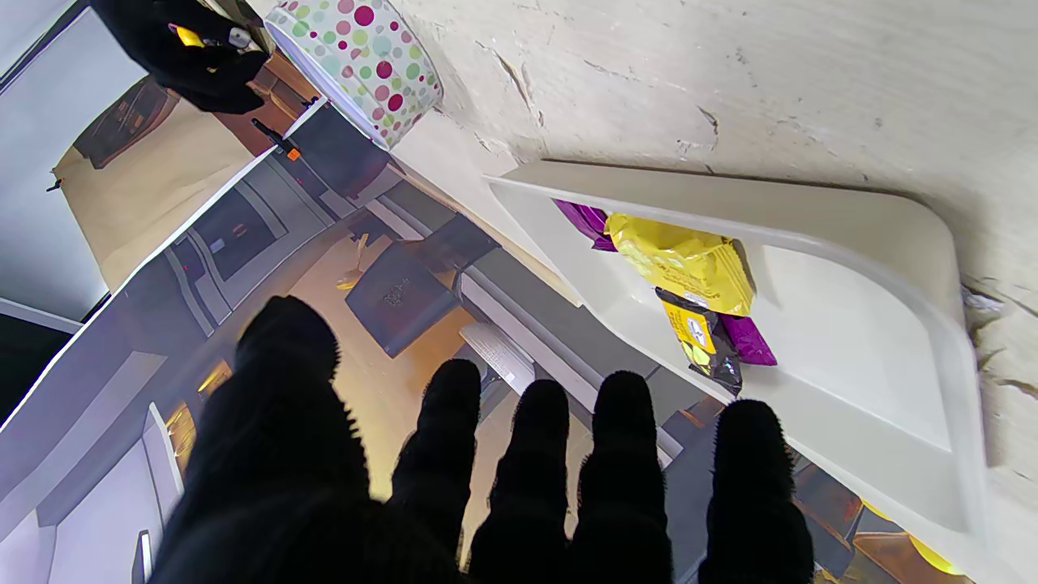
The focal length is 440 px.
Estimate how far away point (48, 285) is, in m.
2.809
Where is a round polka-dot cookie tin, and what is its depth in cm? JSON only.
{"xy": [347, 39], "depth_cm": 31.7}
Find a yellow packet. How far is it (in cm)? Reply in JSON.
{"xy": [686, 260], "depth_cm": 22.2}
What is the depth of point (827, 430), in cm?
27.5
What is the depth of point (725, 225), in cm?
15.3
